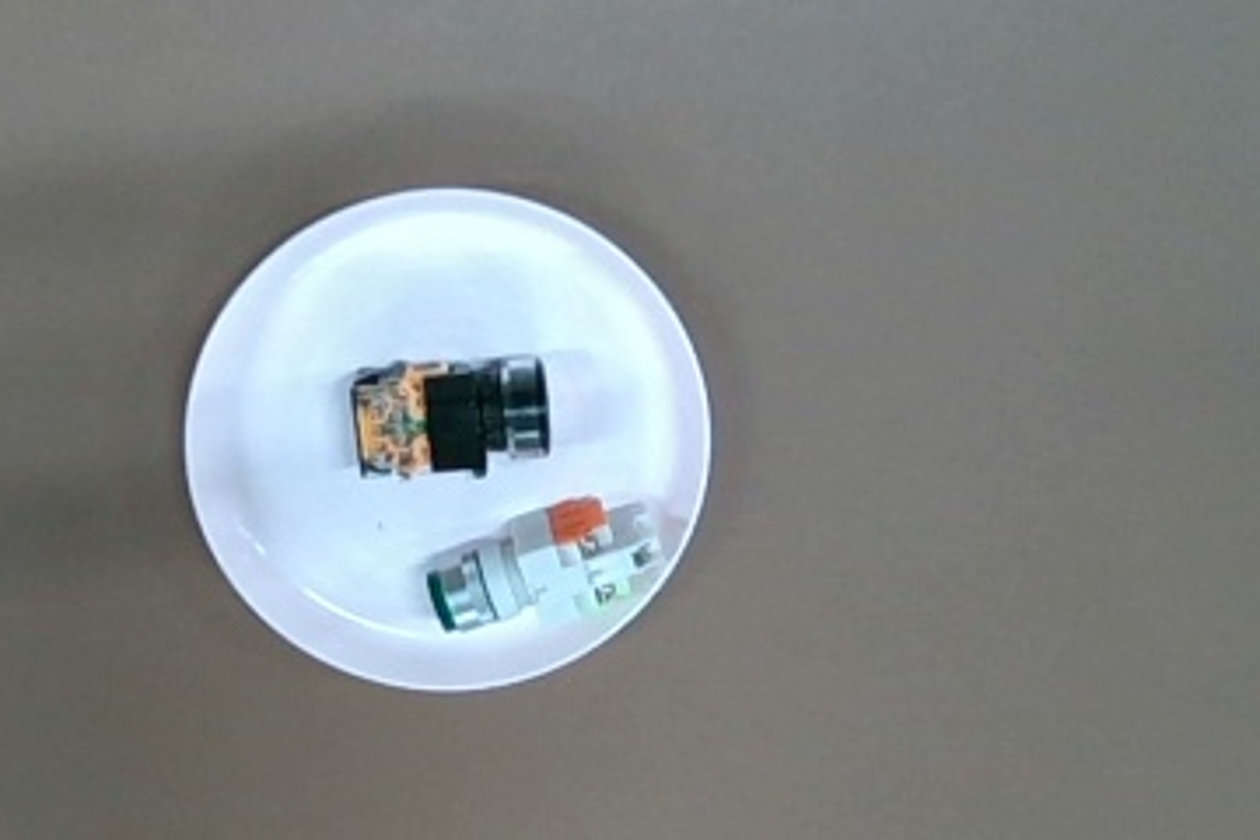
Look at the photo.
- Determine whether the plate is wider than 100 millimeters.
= yes
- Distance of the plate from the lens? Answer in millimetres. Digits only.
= 472
